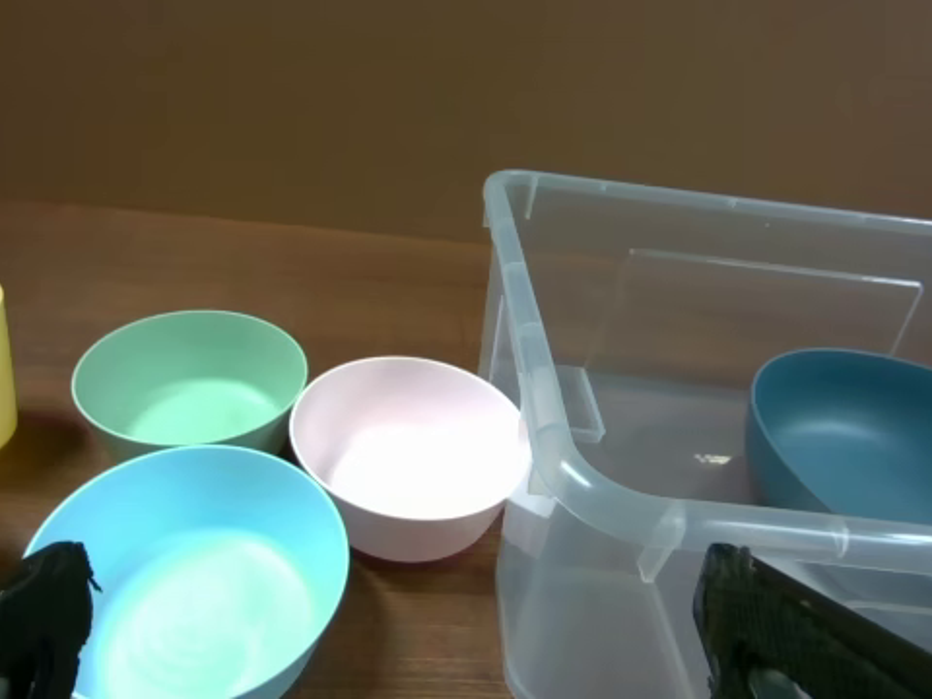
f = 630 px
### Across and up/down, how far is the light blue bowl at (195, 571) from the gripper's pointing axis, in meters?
0.090 m left; 0.140 m down

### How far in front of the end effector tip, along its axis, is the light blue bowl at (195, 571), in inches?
5.4 in

